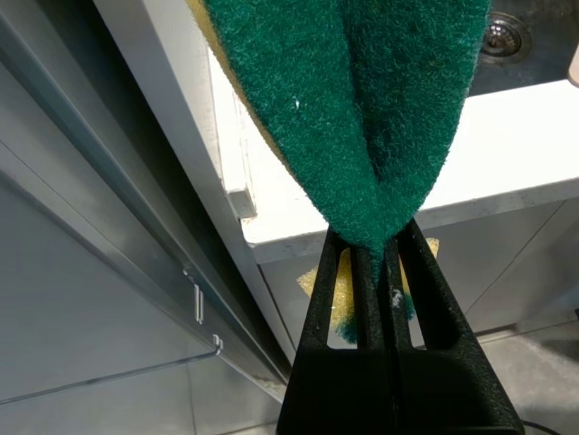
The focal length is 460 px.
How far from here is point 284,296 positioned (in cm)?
48.3

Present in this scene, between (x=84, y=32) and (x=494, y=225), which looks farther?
(x=494, y=225)

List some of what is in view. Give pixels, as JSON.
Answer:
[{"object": "green-and-yellow sponge", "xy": [347, 94]}]

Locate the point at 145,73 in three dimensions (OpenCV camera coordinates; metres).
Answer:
(-0.065, -0.066, 0.220)

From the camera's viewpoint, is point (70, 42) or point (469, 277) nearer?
point (70, 42)

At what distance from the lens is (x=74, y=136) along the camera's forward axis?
0.709 feet

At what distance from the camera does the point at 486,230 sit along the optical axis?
47.0 cm

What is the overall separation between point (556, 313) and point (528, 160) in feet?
2.660

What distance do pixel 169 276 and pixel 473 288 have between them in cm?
50.5

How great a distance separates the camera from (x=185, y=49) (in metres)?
0.245

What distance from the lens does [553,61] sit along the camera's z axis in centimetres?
69.6

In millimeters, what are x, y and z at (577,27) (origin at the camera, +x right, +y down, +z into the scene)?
(481, -317, 724)

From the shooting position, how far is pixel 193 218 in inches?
13.86

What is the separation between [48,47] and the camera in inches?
7.41

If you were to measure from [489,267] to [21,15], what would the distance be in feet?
1.861

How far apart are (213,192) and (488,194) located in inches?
8.55

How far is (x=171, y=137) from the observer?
0.852 ft

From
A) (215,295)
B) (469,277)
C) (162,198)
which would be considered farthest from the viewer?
(469,277)
